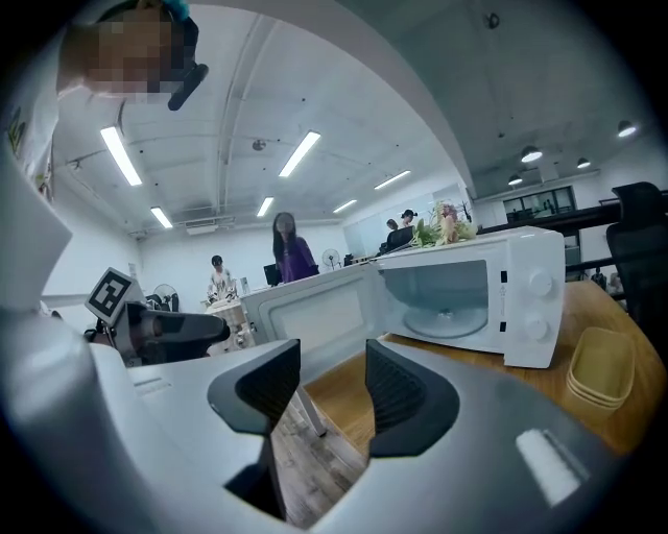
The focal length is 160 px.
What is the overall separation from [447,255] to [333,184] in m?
4.92

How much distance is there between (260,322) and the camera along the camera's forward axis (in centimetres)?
29.1

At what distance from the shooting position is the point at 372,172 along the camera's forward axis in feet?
13.86

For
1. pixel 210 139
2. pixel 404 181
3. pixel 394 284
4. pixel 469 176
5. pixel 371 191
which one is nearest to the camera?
pixel 394 284

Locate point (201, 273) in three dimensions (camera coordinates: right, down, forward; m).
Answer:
(-3.983, 0.278, 3.950)

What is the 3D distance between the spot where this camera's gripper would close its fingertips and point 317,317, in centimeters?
26.3

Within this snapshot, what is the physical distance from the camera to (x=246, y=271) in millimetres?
4621

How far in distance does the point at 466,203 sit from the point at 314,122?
13.939ft

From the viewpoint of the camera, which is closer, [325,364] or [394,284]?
[325,364]

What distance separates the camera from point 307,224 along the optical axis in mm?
5662

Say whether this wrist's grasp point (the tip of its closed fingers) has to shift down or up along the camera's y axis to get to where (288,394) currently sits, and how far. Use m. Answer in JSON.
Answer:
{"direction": "down", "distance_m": 0.026}

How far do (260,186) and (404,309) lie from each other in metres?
4.51

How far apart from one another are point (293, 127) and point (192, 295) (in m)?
5.04

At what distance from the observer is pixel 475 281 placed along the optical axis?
0.41 meters

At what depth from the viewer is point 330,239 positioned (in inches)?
235.91

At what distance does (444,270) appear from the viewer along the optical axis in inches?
19.71

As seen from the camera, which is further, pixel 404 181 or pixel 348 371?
pixel 404 181

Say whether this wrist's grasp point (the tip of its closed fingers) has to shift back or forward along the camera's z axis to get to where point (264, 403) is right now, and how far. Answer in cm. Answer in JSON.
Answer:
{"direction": "back", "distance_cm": 4.8}

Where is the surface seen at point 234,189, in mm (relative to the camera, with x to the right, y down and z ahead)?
(-2578, -1963, 3467)

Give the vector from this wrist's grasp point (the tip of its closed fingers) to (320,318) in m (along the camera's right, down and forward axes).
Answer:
(-0.023, 0.076, 0.256)

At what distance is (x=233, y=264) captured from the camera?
4.47m

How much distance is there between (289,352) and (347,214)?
6.41m

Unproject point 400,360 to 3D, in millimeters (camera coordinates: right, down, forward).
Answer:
(32, 46, 65)

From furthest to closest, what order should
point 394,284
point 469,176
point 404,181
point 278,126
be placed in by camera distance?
point 404,181
point 469,176
point 278,126
point 394,284

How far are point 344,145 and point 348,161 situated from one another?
576 millimetres

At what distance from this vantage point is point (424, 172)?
4.05 metres

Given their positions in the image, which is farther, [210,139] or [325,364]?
[210,139]
